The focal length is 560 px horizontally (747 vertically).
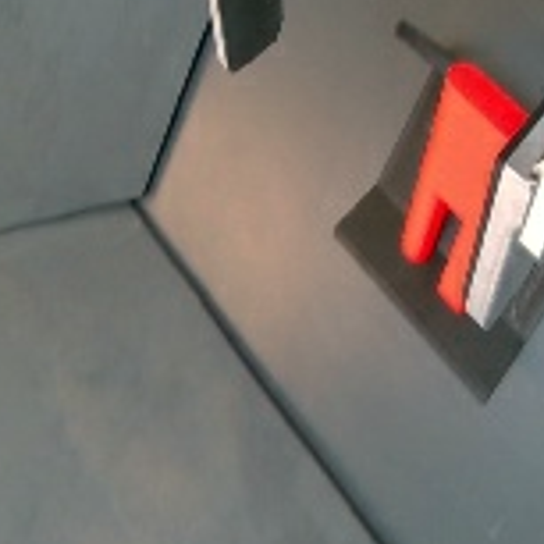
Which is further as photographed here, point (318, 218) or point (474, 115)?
point (318, 218)

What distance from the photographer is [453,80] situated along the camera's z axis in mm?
254

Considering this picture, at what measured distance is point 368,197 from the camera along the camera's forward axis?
1.163ft

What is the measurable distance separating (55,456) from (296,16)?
29.5 cm

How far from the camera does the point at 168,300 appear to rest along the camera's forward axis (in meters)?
0.457

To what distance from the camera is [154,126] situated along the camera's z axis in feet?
1.510

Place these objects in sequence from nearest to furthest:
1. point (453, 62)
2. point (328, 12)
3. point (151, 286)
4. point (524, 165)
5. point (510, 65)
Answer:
1. point (524, 165)
2. point (453, 62)
3. point (510, 65)
4. point (328, 12)
5. point (151, 286)

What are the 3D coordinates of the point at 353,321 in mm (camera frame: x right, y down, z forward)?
(58, 26, 385)

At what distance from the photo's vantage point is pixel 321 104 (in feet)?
1.265

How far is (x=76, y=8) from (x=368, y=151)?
0.232m

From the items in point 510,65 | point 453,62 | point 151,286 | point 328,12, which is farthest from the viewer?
point 151,286

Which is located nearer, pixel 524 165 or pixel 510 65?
pixel 524 165

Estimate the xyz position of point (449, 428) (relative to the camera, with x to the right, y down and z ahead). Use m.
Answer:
(0.115, 0.076, 0.350)

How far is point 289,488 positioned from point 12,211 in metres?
0.293

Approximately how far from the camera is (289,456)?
402 mm

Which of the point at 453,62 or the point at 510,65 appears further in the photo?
the point at 510,65

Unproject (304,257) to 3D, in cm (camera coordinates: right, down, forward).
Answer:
(2.4, -0.8, 40.4)

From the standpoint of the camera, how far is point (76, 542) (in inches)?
15.62

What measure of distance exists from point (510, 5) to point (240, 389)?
27.1cm

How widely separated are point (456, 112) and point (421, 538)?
223mm

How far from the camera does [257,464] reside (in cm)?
40.3

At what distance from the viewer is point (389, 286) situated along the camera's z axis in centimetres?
32.7

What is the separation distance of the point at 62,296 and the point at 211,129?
0.520 feet
